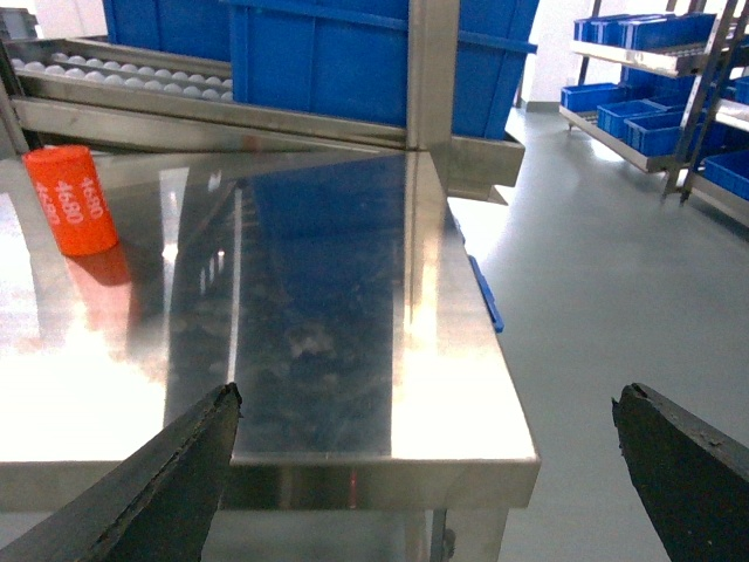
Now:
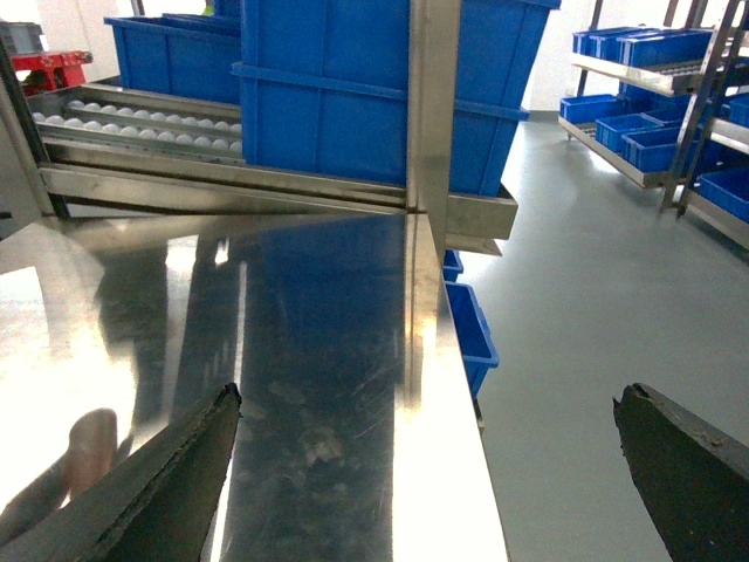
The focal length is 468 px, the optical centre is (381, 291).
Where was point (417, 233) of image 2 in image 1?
[418, 167]
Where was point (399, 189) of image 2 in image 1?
[399, 129]
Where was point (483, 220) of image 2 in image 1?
[488, 165]
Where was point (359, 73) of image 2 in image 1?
[357, 1]
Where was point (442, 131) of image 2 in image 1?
[446, 58]
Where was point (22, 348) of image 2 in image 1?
out of view
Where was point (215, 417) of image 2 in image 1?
on the gripper
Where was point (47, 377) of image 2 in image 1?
out of view
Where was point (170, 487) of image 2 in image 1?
on the gripper
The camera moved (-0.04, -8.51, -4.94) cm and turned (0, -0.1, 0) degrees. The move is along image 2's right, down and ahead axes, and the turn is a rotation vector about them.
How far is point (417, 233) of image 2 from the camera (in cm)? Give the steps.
In image 1: (418, 167)
Lens distortion: small
Corrected for the turn = (418, 167) rotated by (0, 0.1, 0) degrees = (419, 167)
Shift in y = 167 - 233 = -66 px
Pixels from centre = 167 - 291 = -124 px
Depth = (focal length * move down - pixels from centre * move ahead) / shift = (468 * (-8.51) - (-124) * (-4.94)) / (-66) = (-3982.68 - 612.56) / (-66) = -4595.24 / (-66) = 69.6 cm
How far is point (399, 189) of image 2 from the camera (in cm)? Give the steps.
In image 1: (399, 129)
Lens distortion: small
Corrected for the turn = (399, 129) rotated by (0, 0.1, 0) degrees = (400, 129)
Shift in y = 129 - 189 = -60 px
Pixels from centre = 129 - 291 = -162 px
Depth = (focal length * move down - pixels from centre * move ahead) / shift = (468 * (-8.51) - (-162) * (-4.94)) / (-60) = (-3982.68 - 800.28) / (-60) = -4782.96 / (-60) = 79.7 cm
